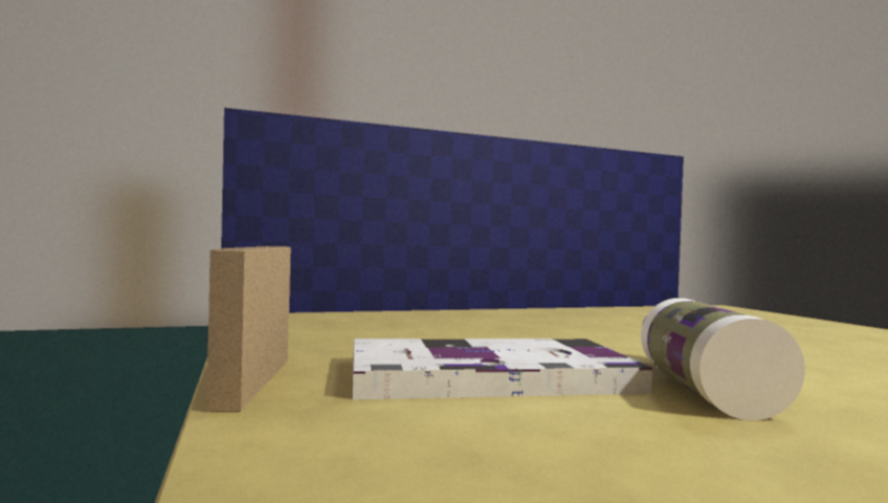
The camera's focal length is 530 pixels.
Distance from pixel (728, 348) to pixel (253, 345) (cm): 30.5 cm
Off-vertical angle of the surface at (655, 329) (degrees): 17 deg
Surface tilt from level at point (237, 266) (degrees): 90 deg
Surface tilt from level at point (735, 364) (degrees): 90 deg
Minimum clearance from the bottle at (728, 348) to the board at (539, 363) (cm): 1.3 cm
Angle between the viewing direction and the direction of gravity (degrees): 89 deg
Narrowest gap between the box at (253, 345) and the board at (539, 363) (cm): 5.6 cm
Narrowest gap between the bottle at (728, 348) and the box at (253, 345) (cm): 28.6 cm
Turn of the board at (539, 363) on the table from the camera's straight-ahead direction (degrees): 80 deg
